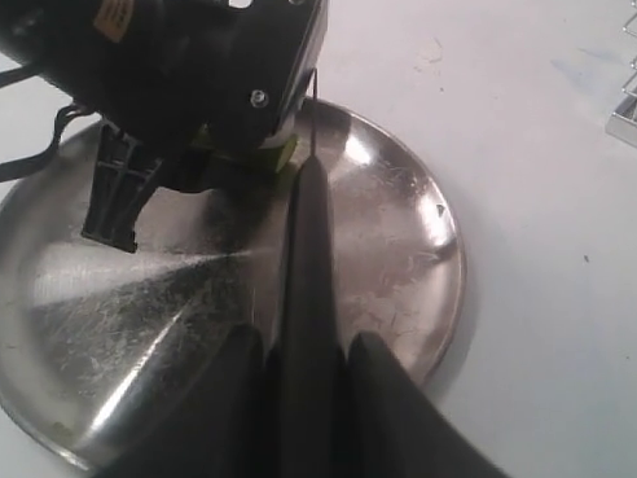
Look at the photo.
Query: At what distance from the camera does the spot at pixel [523, 307] appear in inches?
Result: 14.1
Query: In terms of depth, which comes first from the camera: the spot at pixel [607, 415] or the spot at pixel [418, 5]?
Result: spot at pixel [607, 415]
Query: the spot at pixel [456, 477] or the spot at pixel [576, 43] nearer to camera
Result: spot at pixel [456, 477]
Query: What distance is the spot at pixel [526, 193] from the camera at in inches?
Result: 16.2
Query: what's the real distance the spot at pixel [526, 193] to the spot at pixel [523, 307]
(in inches)
Result: 3.5
Query: Please give distance of the spot at pixel [620, 332] from the spot at pixel [456, 477]. (in inches)
Result: 12.3
